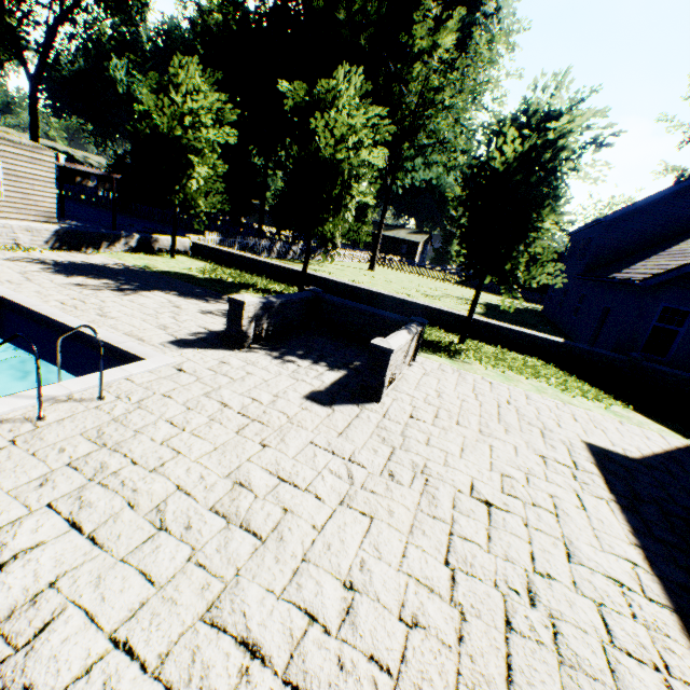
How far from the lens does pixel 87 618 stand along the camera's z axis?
2.26 meters

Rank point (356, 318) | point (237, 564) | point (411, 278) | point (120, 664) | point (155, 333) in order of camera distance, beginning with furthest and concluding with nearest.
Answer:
point (411, 278), point (356, 318), point (155, 333), point (237, 564), point (120, 664)

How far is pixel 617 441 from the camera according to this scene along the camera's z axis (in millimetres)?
6902

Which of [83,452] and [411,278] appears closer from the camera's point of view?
[83,452]

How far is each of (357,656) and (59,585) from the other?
2126 mm

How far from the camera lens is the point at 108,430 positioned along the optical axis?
4012 mm

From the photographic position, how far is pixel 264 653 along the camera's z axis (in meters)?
2.28

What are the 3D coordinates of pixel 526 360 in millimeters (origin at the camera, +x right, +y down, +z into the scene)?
(6208, 534, 11789)

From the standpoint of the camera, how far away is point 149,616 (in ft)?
7.70

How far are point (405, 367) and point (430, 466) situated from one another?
12.7ft

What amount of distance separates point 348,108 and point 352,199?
3793mm

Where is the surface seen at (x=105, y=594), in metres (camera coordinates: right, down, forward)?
(-1.68, 1.75, 2.41)

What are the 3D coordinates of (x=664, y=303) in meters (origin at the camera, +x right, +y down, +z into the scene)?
(11.78, -1.53, 12.71)

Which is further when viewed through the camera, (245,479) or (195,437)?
(195,437)

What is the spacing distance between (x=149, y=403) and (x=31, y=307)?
14.6ft

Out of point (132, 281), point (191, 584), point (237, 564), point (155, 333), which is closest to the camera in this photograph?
point (191, 584)

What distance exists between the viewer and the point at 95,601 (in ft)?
7.75

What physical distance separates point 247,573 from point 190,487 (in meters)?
1.11

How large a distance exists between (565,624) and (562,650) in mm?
269

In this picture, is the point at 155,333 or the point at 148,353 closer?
the point at 148,353

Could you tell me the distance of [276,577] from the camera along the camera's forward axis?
9.16ft

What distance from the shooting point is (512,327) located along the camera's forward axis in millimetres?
13008

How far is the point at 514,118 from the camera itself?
980 cm
